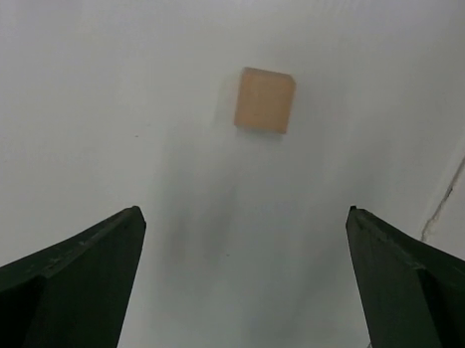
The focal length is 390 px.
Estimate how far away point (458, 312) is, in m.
0.069
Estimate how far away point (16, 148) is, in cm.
25.4
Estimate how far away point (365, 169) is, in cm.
25.5
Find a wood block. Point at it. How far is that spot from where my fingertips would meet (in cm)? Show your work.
Where the fingertips would meet: pixel (243, 218), depth: about 14.9 cm
Wood block: pixel (265, 93), depth: about 21.1 cm
Forward = object depth - fingertip depth = 21.1 - 14.9 = 6.2 cm
Right of the fingertips: about 0.9 cm
Down from the fingertips: about -5.9 cm
Total distance = sqrt(forward^2 + right^2 + down^2) = sqrt(6.2^2 + 0.9^2 + (-5.9)^2) = 8.6 cm
